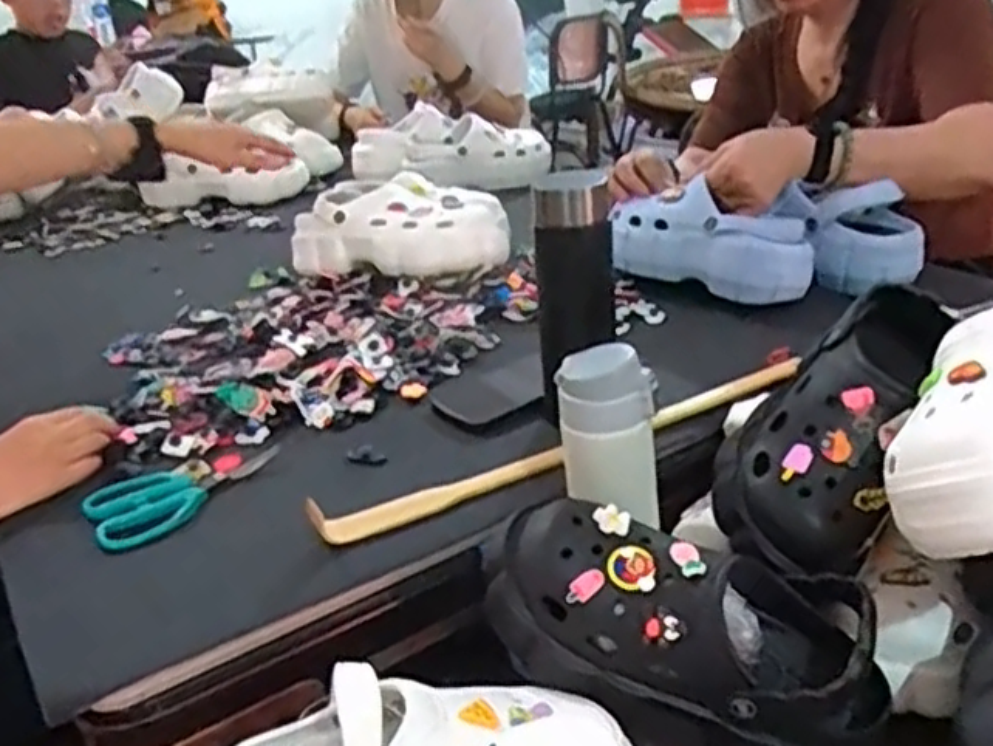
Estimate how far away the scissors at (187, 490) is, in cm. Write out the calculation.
Edge pixels: (83, 515), (279, 448)
Real span across the line of sight ≈ 16.4 cm
Span in pixels = √((279 - 83)² + (515 - 448)²) = 207 px
Focal length ≈ 940 px
Depth = focal length × real span / span in pixels = 940 × 16.4 / 207 = 74.5 cm
